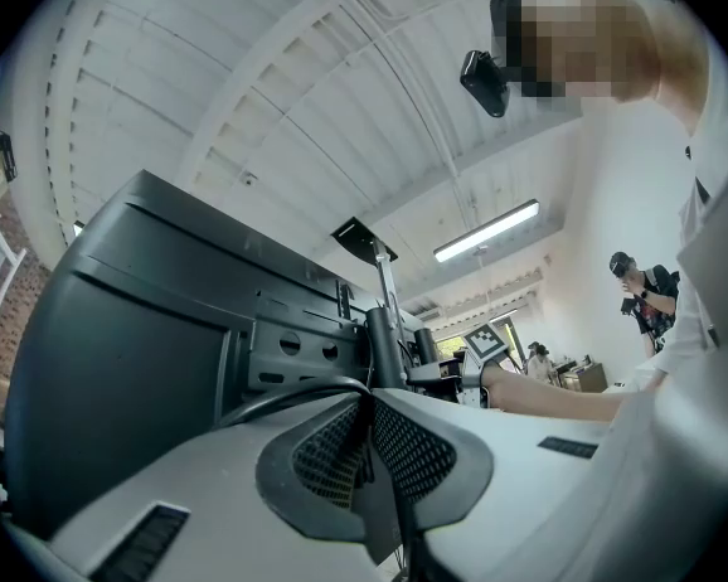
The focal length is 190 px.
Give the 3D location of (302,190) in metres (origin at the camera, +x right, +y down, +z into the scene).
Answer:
(-0.552, -0.901, 1.566)

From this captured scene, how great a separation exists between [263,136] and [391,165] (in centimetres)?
104.7

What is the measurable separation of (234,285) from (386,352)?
0.934ft

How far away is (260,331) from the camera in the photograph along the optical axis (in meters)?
0.207

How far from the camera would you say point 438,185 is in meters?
1.480

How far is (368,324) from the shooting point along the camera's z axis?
1.180ft

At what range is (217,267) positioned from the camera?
10.92 inches

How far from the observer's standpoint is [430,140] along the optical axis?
127.4cm

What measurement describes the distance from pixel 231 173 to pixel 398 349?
1.854m

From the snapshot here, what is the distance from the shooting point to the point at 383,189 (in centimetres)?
167.8

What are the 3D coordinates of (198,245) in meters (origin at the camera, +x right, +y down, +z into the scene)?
(-0.284, -0.079, 0.264)

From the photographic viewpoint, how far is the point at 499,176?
1.564 metres

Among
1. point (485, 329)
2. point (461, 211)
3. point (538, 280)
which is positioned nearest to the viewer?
point (485, 329)

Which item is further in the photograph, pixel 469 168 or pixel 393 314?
pixel 469 168

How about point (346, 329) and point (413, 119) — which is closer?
point (346, 329)

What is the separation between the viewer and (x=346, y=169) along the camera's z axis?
145.7 cm

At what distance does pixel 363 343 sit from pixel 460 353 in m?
0.176

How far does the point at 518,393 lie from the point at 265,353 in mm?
359

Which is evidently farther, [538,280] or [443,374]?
[538,280]

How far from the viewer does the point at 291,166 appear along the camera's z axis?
1.349m

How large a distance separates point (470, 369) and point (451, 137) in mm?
1801

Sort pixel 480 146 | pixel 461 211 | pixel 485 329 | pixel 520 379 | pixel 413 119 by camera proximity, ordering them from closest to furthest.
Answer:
pixel 520 379 < pixel 485 329 < pixel 413 119 < pixel 480 146 < pixel 461 211

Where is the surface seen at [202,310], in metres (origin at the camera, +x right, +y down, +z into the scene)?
(-0.233, 0.028, 0.228)
